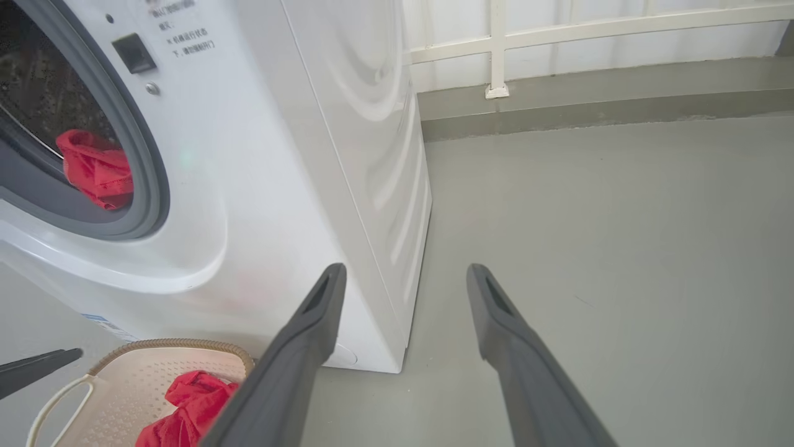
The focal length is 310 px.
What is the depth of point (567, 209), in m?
0.619
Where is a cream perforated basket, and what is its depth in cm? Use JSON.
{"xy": [131, 377], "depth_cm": 44.9}
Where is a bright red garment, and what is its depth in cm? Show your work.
Pixel: (97, 171)
Edge pixels: (77, 188), (113, 145)
Size in pixels = √((113 − 77)² + (188 − 145)²) = 56 px
Real size ≈ 6.8 cm
Distance = focal length × real size ÷ size in pixels = 310 × 6.8 ÷ 56 = 37.6 cm
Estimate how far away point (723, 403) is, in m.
0.335
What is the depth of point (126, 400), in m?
0.445
